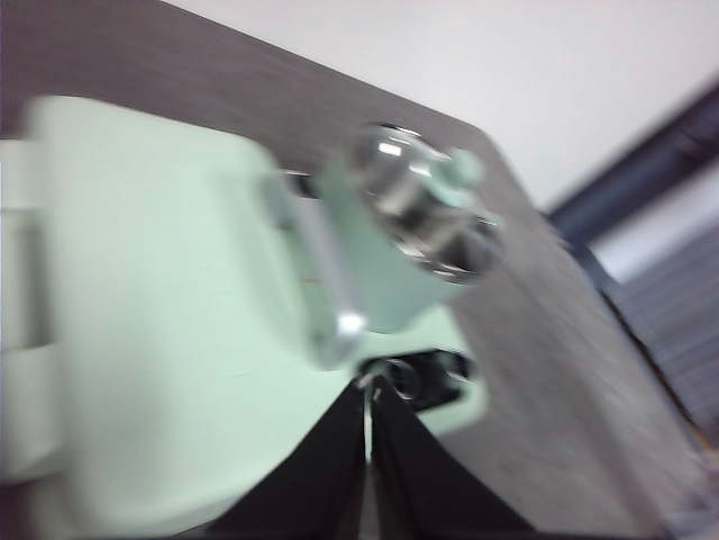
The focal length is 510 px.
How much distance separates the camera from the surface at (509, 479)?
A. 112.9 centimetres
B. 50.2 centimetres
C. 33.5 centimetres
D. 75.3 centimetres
B. 50.2 centimetres

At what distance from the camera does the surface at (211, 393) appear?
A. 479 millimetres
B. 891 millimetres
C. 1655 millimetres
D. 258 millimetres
D. 258 millimetres

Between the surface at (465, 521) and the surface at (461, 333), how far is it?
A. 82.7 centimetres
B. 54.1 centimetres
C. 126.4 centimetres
B. 54.1 centimetres

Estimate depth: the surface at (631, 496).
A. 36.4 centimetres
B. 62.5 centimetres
B. 62.5 centimetres

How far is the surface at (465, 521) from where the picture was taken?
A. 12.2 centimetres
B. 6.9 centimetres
B. 6.9 centimetres

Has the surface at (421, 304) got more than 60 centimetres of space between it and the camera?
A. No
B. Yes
A. No

